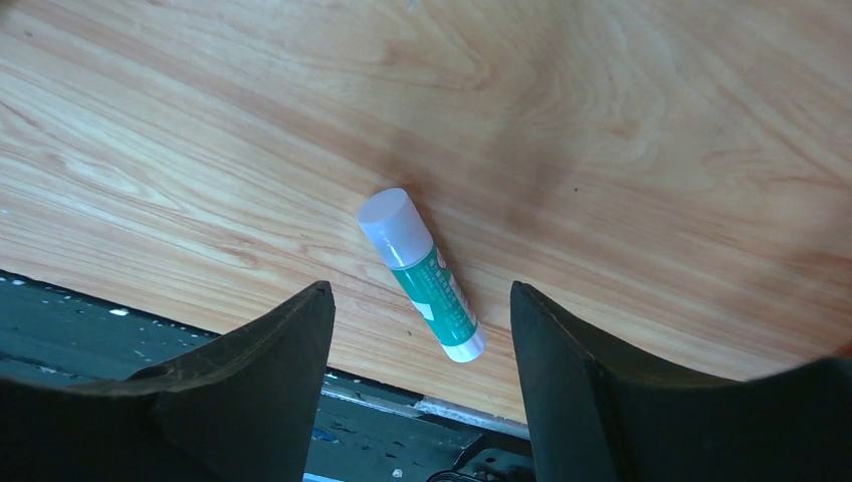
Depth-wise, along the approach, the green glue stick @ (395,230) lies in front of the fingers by 1.3 cm.
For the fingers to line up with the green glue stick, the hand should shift 0.3 cm to the left.
